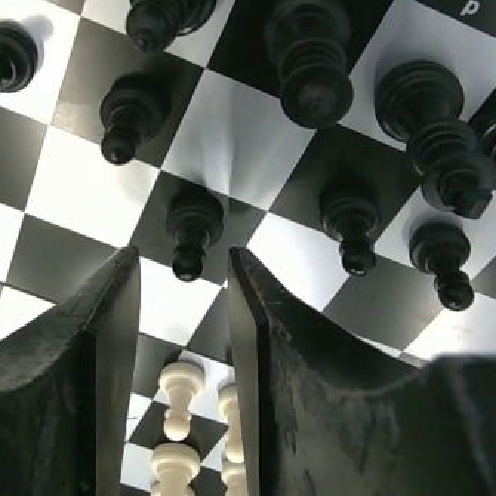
Do you disagree or agree: the gripper isn't to the left of the small black pawn at x=438, y=246 in the wrist camera image.
(A) agree (B) disagree
-> B
In this frame rotated by 180 degrees, is the white pawn at x=182, y=376 to the right or left of the small black pawn at x=438, y=246?
(A) left (B) right
-> B
